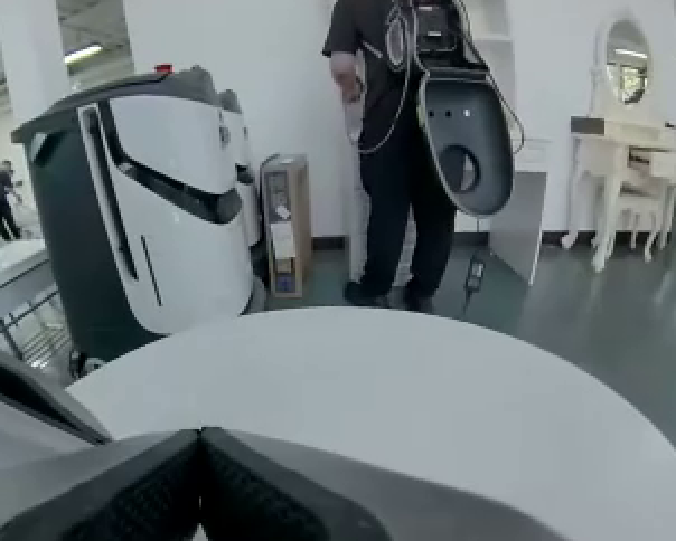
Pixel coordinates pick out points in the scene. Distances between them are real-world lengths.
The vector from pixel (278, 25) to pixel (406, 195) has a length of 4.7 feet.
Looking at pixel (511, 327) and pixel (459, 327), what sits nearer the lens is pixel (459, 327).
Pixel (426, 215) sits 4.9 feet from the camera.
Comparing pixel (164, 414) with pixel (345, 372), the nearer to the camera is pixel (164, 414).
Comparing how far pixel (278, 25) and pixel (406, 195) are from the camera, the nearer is pixel (406, 195).
